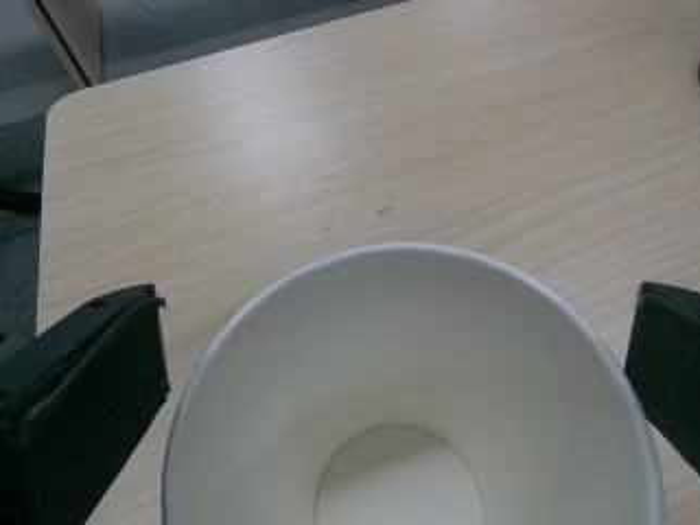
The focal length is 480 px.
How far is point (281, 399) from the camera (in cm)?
11.2
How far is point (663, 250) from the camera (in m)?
0.232
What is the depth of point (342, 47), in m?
0.350
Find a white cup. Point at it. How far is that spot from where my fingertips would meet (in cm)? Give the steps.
Where the fingertips would meet: pixel (396, 294), depth ≈ 11.4 cm
White cup: pixel (410, 394), depth ≈ 14.1 cm
Ahead = object depth - fingertip depth = 14.1 - 11.4 = 2.7 cm
Right of the fingertips ≈ 0.6 cm
Down from the fingertips ≈ 3.2 cm
Straight-line distance = sqrt(ahead^2 + right^2 + down^2) = sqrt(2.7^2 + 0.6^2 + 3.2^2) = 4.2 cm
